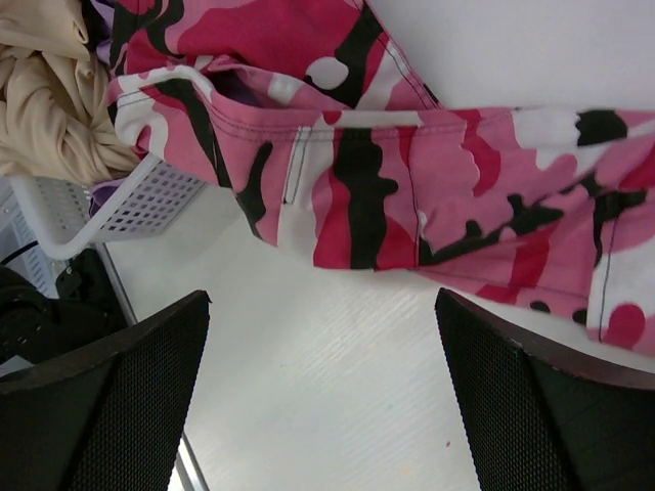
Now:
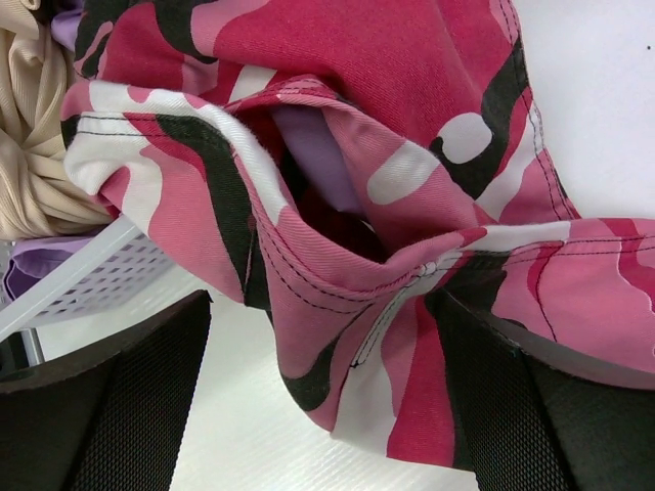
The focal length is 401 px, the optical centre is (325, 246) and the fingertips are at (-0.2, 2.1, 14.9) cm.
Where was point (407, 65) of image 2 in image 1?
[272, 38]
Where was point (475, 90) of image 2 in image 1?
[328, 43]
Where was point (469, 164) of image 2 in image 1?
[339, 88]
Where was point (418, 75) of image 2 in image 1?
[280, 42]
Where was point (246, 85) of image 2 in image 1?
[199, 65]
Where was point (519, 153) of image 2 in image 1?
[382, 76]
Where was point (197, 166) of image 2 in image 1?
[181, 108]
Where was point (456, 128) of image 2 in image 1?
[318, 67]
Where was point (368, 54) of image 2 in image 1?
[249, 37]
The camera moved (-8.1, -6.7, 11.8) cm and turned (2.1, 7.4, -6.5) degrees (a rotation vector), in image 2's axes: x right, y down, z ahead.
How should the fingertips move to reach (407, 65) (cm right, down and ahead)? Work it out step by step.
In image 1: (272, 38)
Lens distortion: small
Corrected for the turn = (272, 38) rotated by (-2.1, -7.4, 6.5) degrees = (243, 44)
Shift in x = 243 - 407 = -164 px
Pixels from centre = 243 - 325 = -82 px
Depth = (focal length · move right - pixels from centre · move ahead) / shift = (401 · (-8.1) - (-82) · 11.8) / (-164) = (-3248.1 - (-967.6)) / (-164) = -2280.5 / (-164) = 13.9 cm
Right of the camera = (x - centre x) · depth / focal length = (407 - 325) · 13.9 / 401 = 2.8 cm
Down from the camera = (y - centre y) · depth / focal length = (65 - 246) · 13.9 / 401 = -6.3 cm
Offset = (right, down, depth) - fingertips = (2.8, -6.3, 13.9) - (-0.2, 2.1, 14.9) = (3.0, -8.4, -1.0) cm
Between the fingers? no
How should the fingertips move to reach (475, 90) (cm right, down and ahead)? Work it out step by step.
In image 1: (328, 43)
Lens distortion: small
Corrected for the turn = (328, 43) rotated by (-2.1, -7.4, 6.5) degrees = (298, 59)
Shift in x = 298 - 475 = -177 px
Pixels from centre = 298 - 325 = -27 px
Depth = (focal length · move right - pixels from centre · move ahead) / shift = (401 · (-8.1) - (-27) · 11.8) / (-177) = (-3248.1 - (-318.6)) / (-177) = -2929.5 / (-177) = 16.6 cm
Right of the camera = (x - centre x) · depth / focal length = (475 - 325) · 16.6 / 401 = 6.2 cm
Down from the camera = (y - centre y) · depth / focal length = (90 - 246) · 16.6 / 401 = -6.5 cm
Offset = (right, down, depth) - fingertips = (6.2, -6.5, 16.6) - (-0.2, 2.1, 14.9) = (6.4, -8.6, 1.7) cm
Between the fingers? no
